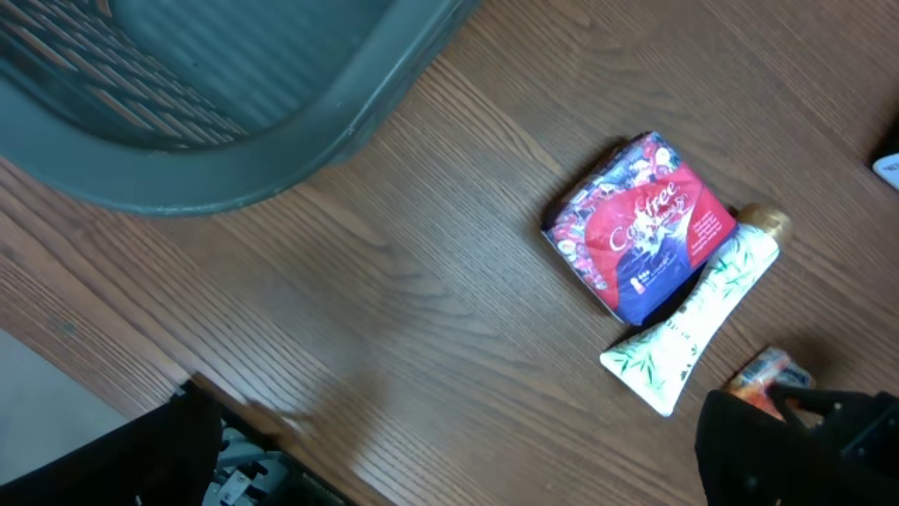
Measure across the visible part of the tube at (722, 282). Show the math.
True span ≈ 21.6 cm
Endpoints: (632, 388), (782, 213)
Span in pixels = √((782 − 632)² + (388 − 213)²) = 230 px
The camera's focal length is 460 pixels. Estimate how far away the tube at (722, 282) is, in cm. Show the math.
Depth = focal length × true span ÷ span in pixels = 460 × 21.6 ÷ 230 = 43.2 cm
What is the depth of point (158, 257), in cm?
39.0
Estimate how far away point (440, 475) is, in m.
0.428
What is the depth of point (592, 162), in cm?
43.2
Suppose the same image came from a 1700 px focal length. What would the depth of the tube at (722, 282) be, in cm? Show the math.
Depth = focal length × true span ÷ span in pixels = 1700 × 21.6 ÷ 230 = 159.7 cm
